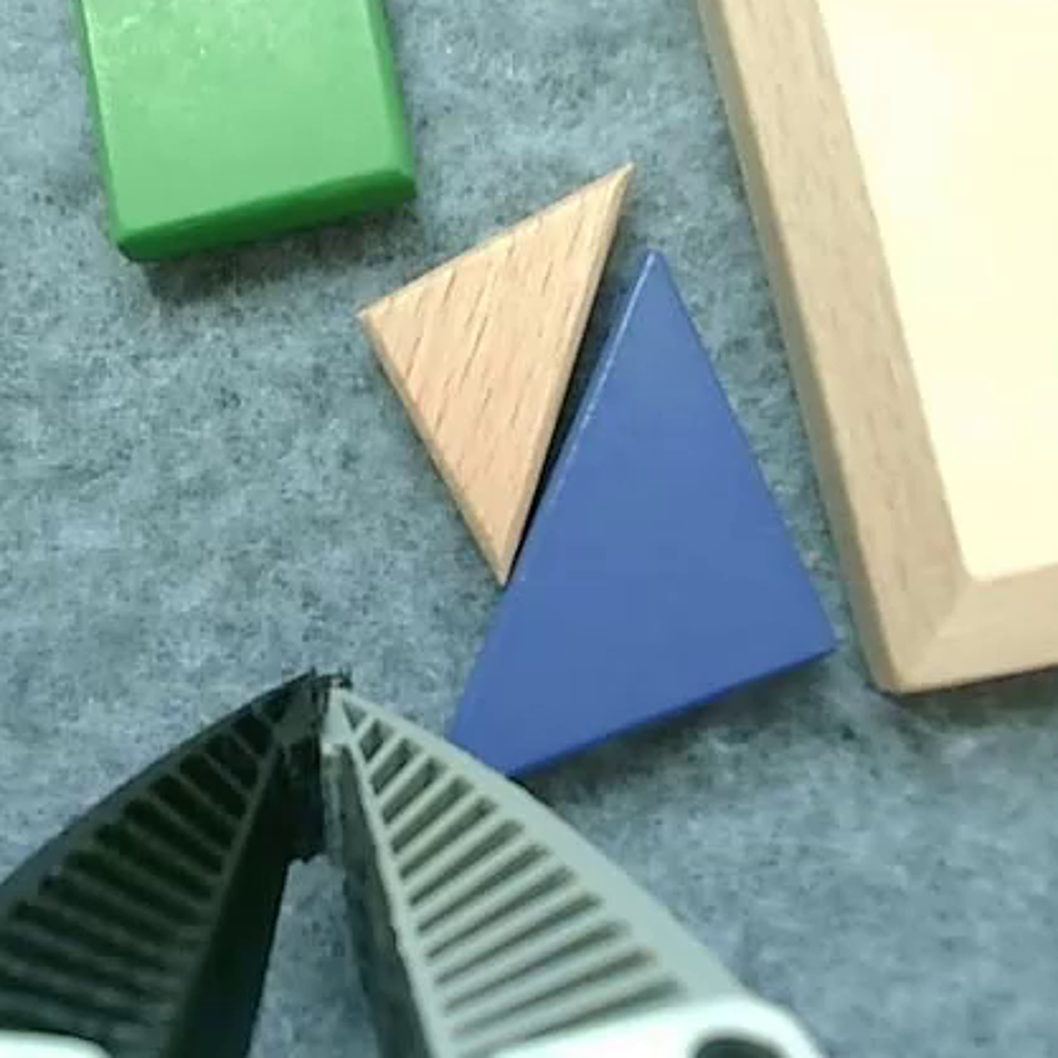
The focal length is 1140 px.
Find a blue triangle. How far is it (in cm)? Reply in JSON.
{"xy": [658, 592], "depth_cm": 12.0}
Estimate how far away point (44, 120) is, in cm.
14.1
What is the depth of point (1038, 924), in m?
0.122
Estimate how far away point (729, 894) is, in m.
0.126
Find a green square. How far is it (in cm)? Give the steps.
Position in the image: (242, 72)
Opposite edges: (95, 110), (389, 51)
Size in the image = √((389 - 95)² + (110 - 51)²) = 300 px
Real size ≈ 3.4 cm
Depth = focal length × real size / size in the image = 1140 × 3.4 / 300 = 12.9 cm
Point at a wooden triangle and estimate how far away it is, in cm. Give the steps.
Position in the image: (478, 338)
Opposite edges: (365, 312), (568, 375)
Size in the image = √((568 - 365)² + (375 - 312)²) = 213 px
Real size ≈ 2.3 cm
Depth = focal length × real size / size in the image = 1140 × 2.3 / 213 = 12.3 cm
